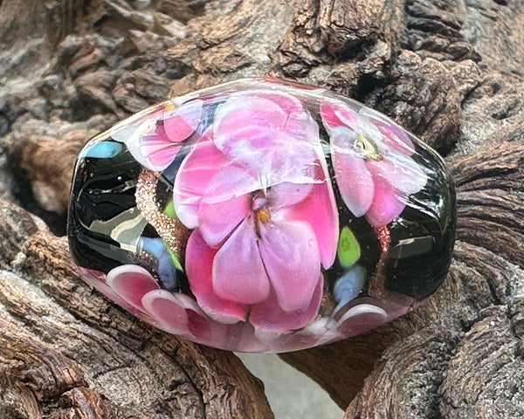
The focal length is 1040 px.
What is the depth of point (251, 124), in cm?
8.3
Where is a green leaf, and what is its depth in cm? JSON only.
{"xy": [348, 248], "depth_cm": 8.1}
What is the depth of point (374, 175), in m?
0.082
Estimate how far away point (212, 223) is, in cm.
8.0
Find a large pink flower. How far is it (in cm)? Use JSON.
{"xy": [258, 213], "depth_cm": 8.0}
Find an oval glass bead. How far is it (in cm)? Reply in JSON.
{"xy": [262, 217], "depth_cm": 8.0}
